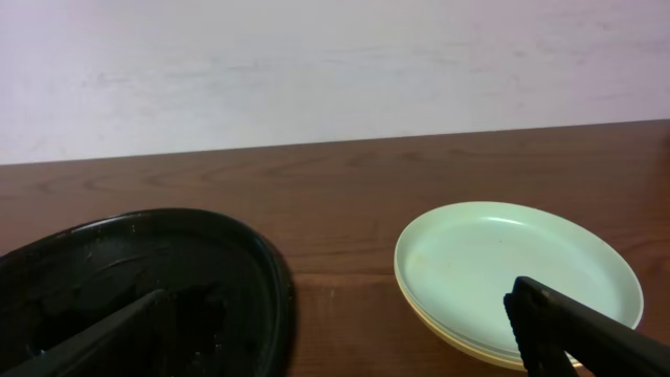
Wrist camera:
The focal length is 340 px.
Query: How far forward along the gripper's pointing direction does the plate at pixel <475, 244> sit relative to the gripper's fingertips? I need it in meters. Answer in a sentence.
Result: In the gripper's forward direction, the gap from the tips to the plate at pixel <475, 244> measures 0.213 m.
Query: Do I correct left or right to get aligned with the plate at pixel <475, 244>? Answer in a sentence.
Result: Horizontally, the plate at pixel <475, 244> is offset from the gripper to the right.
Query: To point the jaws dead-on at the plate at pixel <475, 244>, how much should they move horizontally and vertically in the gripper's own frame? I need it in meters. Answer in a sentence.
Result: To center the plate at pixel <475, 244> on the tool axis, the gripper moves 0.142 m right and 0.121 m down.
